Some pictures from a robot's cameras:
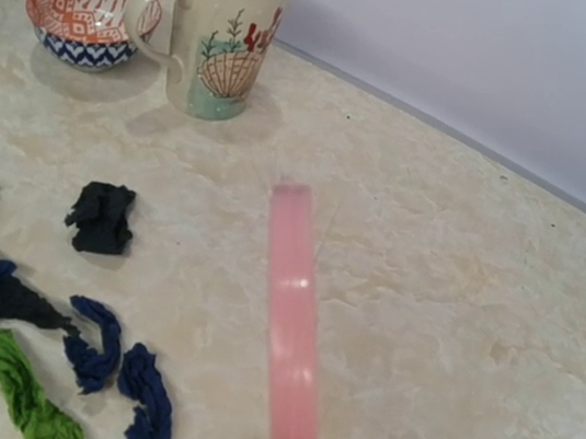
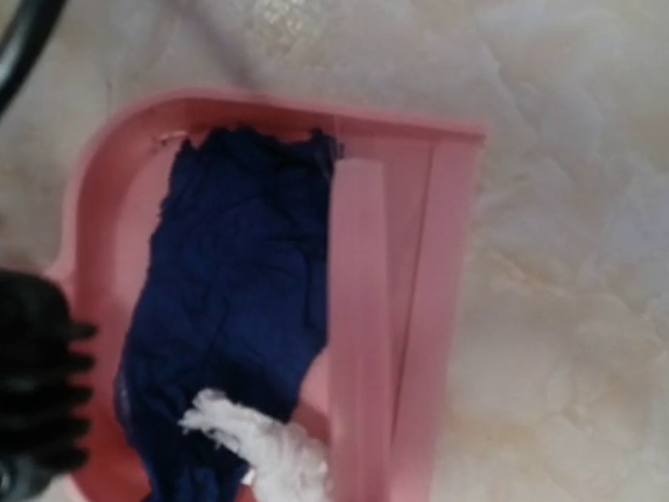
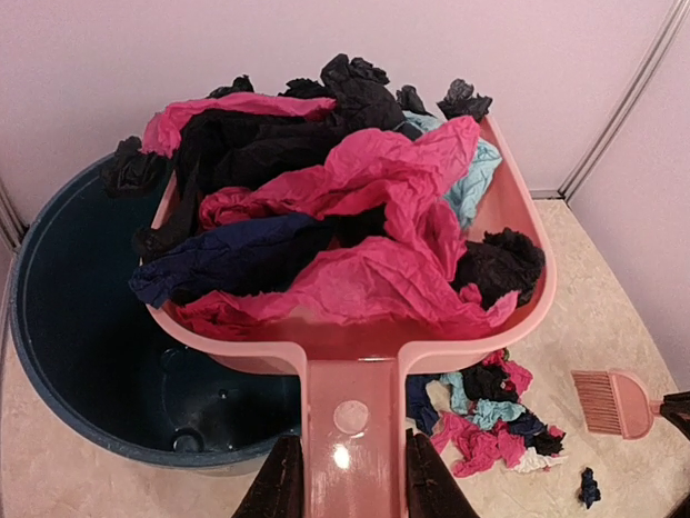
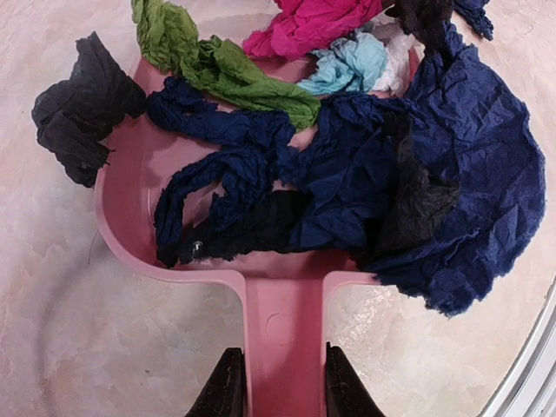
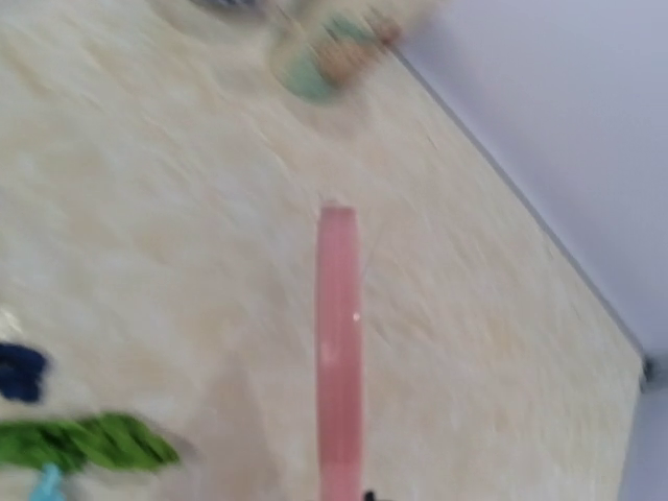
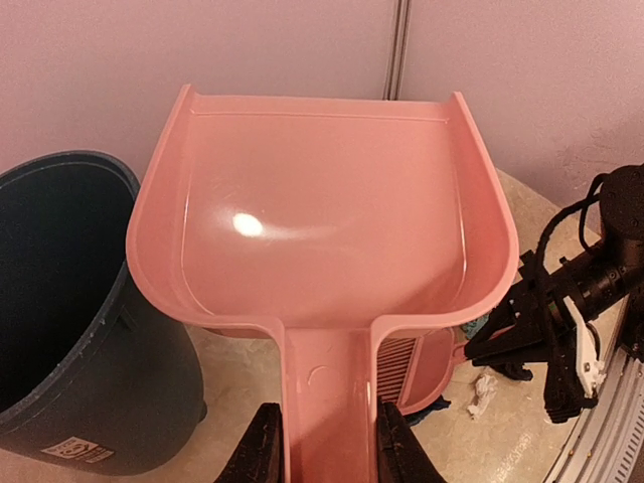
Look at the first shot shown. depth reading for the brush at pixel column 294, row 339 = 109 millimeters
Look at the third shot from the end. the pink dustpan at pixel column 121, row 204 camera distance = 108 millimeters
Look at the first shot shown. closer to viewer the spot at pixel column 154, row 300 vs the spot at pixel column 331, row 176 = the spot at pixel column 154, row 300
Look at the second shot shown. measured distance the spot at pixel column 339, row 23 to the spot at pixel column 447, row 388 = 127 millimeters
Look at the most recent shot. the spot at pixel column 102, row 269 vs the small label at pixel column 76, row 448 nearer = the small label at pixel column 76, row 448
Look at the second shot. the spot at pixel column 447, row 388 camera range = 240 millimeters
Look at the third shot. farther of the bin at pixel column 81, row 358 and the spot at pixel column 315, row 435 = the bin at pixel column 81, row 358
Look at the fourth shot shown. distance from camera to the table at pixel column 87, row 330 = 115 millimeters
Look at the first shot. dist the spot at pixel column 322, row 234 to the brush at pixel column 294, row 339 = 336 millimeters
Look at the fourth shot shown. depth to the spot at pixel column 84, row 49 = 81 millimeters
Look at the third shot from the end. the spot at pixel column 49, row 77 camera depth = 136 millimeters
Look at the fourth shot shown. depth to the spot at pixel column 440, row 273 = 79 millimeters
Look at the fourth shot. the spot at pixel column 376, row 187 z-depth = 106 millimeters
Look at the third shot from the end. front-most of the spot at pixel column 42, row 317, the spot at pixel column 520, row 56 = the spot at pixel column 42, row 317
